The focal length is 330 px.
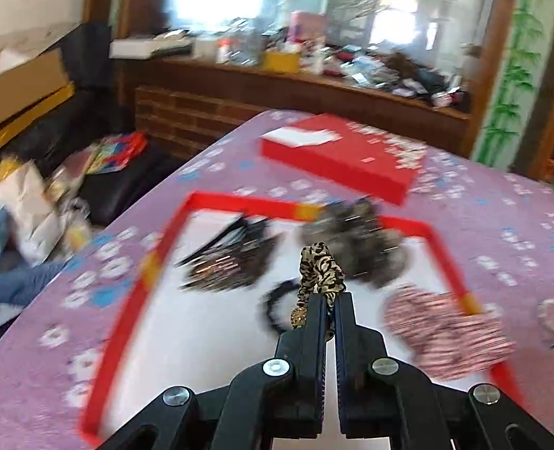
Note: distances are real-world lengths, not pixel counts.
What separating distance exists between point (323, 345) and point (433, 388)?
0.03 meters

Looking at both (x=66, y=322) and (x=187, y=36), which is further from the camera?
(x=187, y=36)

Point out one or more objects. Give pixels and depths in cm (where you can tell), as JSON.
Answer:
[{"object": "plaid scrunchie", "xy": [444, 333], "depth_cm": 19.3}, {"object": "red-rimmed tray", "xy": [133, 304], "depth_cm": 20.5}, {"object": "black hair tie", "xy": [281, 306]}, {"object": "grey scrunchie", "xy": [360, 241], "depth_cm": 25.7}, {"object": "cluttered wooden counter", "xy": [312, 88], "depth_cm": 80.3}, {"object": "leopard-print hair tie", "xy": [320, 272]}]

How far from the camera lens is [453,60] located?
78.4 centimetres

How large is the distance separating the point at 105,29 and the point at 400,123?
3.660 ft

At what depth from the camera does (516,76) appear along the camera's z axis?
0.73 metres

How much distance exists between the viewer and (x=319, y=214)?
305 millimetres

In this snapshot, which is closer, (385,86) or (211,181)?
(211,181)

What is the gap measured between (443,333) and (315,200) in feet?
0.81

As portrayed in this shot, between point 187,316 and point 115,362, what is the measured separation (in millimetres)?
68

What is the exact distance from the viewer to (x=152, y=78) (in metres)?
0.97

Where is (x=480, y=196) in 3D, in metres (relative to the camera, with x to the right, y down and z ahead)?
(0.362, -0.051, 0.498)

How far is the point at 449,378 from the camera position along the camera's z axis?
18.1cm

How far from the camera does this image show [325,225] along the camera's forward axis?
11.24 inches

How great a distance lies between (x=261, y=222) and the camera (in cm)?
28.0

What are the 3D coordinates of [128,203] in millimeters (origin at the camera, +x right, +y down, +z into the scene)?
(-437, -59, 879)

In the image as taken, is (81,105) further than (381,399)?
Yes

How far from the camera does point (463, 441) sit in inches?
2.21
